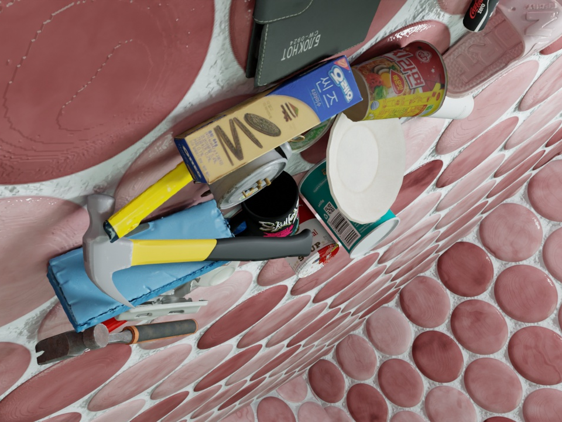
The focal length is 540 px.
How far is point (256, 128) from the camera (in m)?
0.56
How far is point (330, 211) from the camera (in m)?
0.83
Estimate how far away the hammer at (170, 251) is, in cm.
66.8
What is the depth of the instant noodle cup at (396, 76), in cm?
68.8
